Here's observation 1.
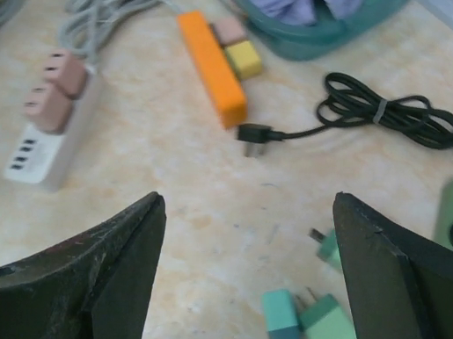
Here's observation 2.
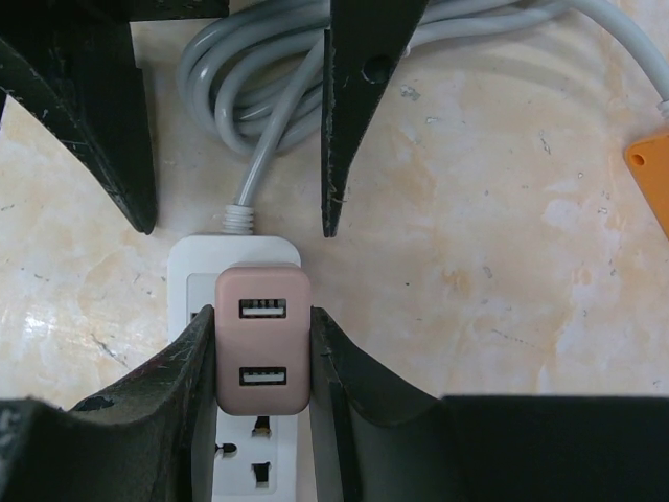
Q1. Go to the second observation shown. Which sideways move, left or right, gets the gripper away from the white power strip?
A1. Right

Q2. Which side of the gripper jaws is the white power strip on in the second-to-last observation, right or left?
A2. Left

